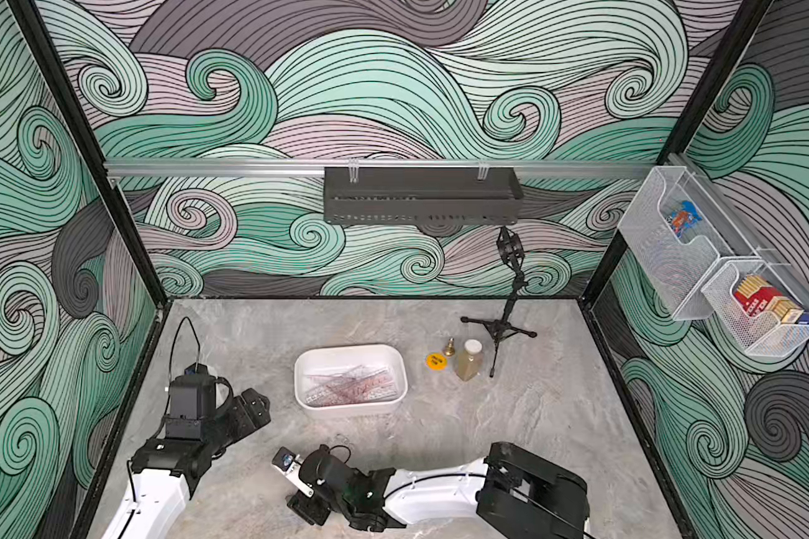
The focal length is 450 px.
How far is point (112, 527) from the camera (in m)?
0.480
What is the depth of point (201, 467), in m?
0.585
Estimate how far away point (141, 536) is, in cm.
47.0
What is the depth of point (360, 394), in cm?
103.0
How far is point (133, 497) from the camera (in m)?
0.505
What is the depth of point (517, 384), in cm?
106.1
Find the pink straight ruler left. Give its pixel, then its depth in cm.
(379, 386), 104.4 cm
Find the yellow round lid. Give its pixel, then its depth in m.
(434, 361), 1.100 m
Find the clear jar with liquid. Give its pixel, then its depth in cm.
(470, 359), 100.5 cm
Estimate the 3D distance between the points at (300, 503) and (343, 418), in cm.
26.3
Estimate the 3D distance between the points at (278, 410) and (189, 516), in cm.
27.4
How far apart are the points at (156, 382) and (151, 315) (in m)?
0.267
